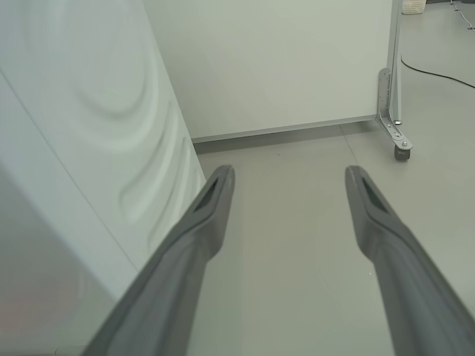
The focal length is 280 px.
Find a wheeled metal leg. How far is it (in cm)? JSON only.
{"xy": [403, 144], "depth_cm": 84.9}
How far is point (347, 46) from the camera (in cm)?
81.3
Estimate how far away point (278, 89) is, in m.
0.870
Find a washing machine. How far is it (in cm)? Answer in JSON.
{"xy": [56, 178], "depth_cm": 26.8}
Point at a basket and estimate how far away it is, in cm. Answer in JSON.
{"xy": [413, 2], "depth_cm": 250.2}
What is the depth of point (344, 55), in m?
0.826
